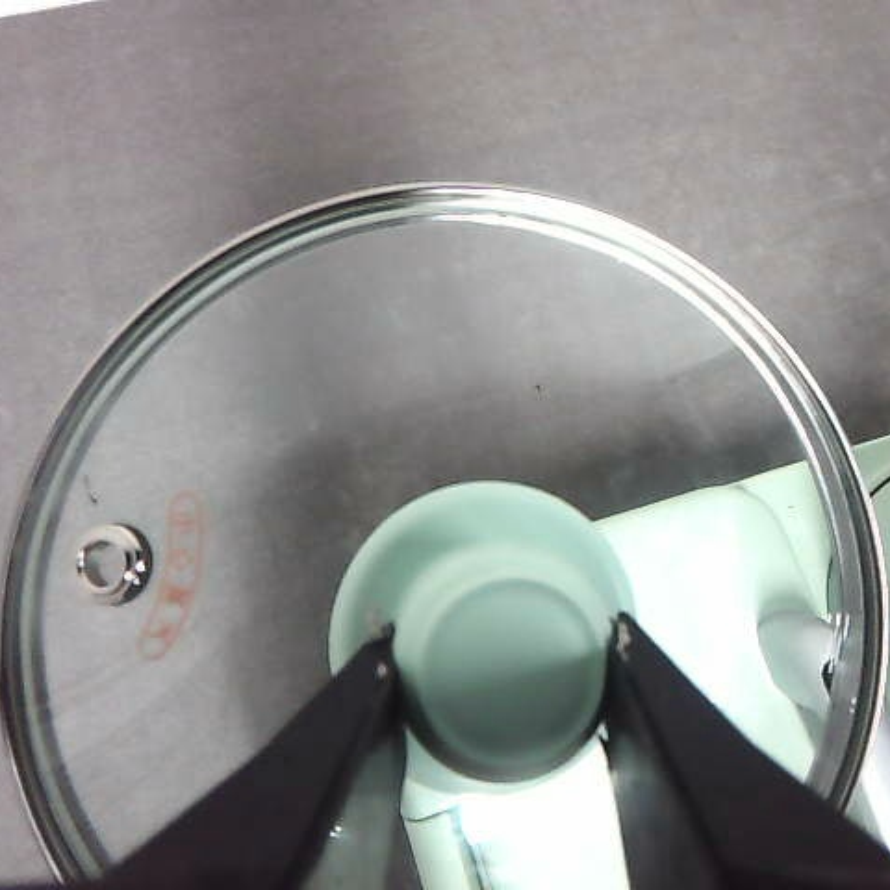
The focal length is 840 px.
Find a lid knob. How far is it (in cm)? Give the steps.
Position in the image: (505, 653)
Edge pixels: (438, 760), (514, 485)
Size in the image = sqrt((514 - 438)^2 + (760 - 485)^2) = 285 px
Real size ≈ 3.7 cm
Depth = focal length * real size / size in the image = 840 * 3.7 / 285 = 10.9 cm
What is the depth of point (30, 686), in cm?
15.9
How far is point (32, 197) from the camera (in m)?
0.452
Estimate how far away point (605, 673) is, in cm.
10.5
